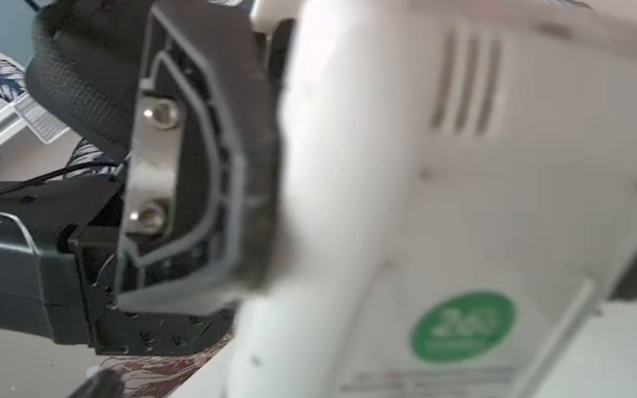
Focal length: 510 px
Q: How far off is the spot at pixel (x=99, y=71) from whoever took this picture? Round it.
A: That's 20cm.
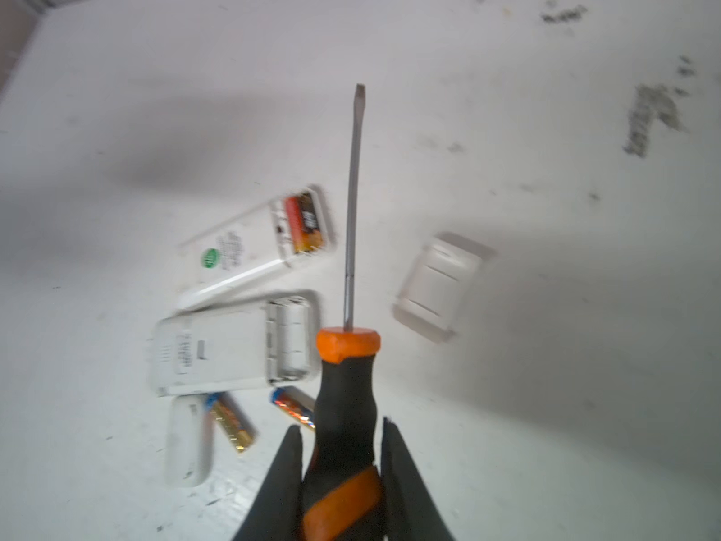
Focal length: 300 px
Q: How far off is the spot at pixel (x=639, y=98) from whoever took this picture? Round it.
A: That's 19cm.
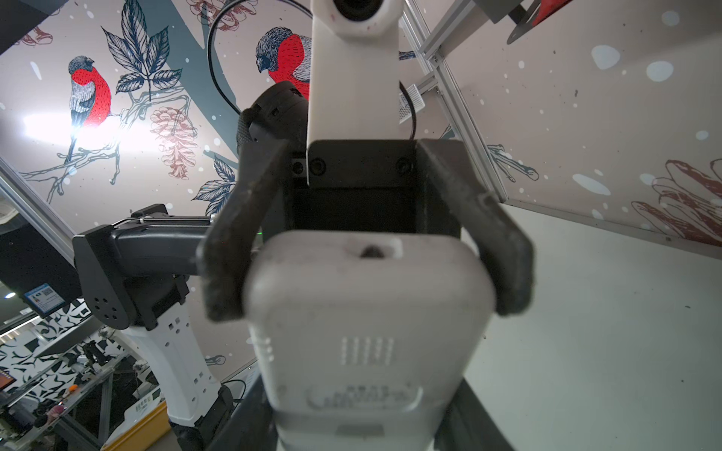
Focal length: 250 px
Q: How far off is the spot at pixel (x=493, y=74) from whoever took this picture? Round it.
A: That's 52cm.
